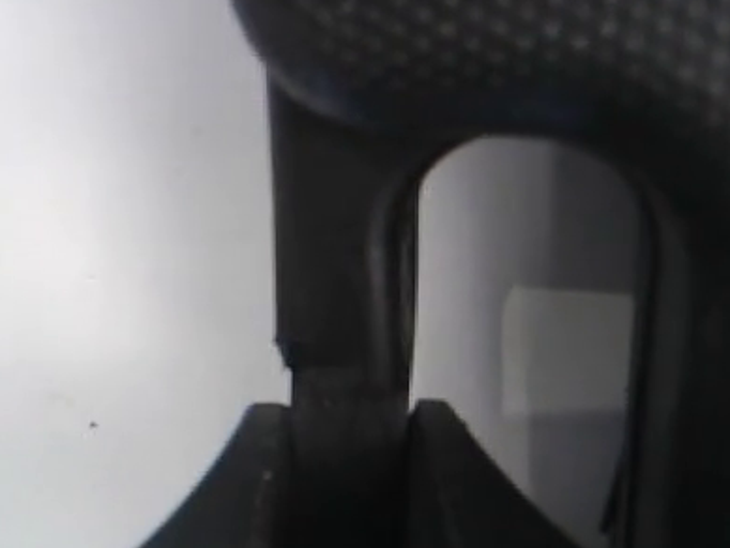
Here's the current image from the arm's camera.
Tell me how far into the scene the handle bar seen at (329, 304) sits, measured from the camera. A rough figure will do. 4 in
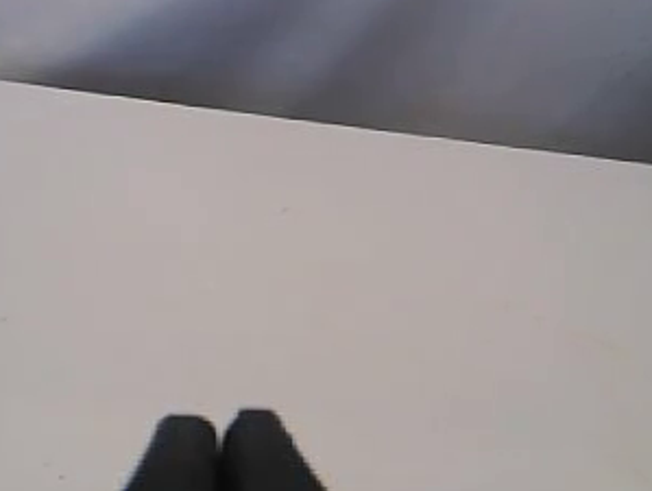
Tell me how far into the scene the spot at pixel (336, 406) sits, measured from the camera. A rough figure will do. 18 in
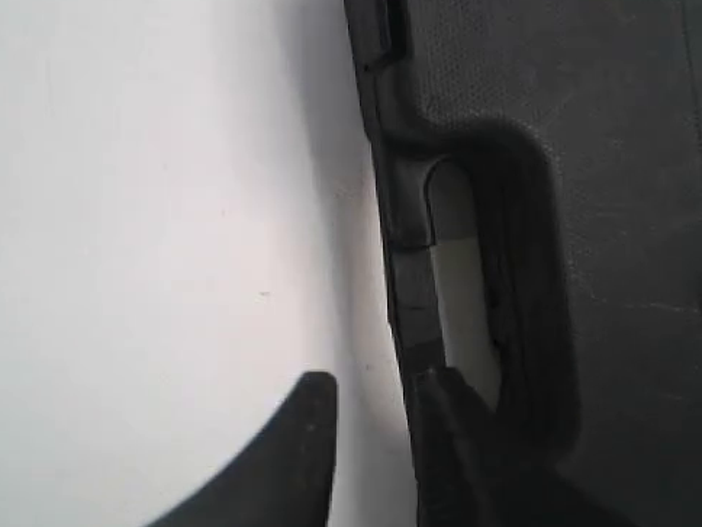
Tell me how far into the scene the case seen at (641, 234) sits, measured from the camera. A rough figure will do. 9 in
